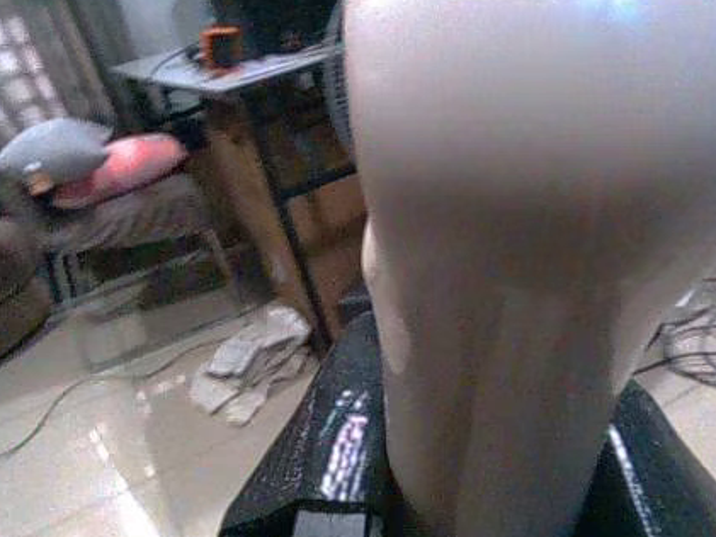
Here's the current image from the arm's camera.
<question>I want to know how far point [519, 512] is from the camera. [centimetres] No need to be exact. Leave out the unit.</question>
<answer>6</answer>
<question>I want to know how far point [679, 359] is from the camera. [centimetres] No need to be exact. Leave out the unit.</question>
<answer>117</answer>
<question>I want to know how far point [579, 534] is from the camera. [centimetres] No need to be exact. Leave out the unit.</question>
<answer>6</answer>
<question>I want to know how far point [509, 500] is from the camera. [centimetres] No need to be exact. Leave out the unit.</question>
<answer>6</answer>
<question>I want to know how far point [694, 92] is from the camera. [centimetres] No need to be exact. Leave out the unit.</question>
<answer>6</answer>
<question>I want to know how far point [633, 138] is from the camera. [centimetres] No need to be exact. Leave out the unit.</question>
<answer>6</answer>
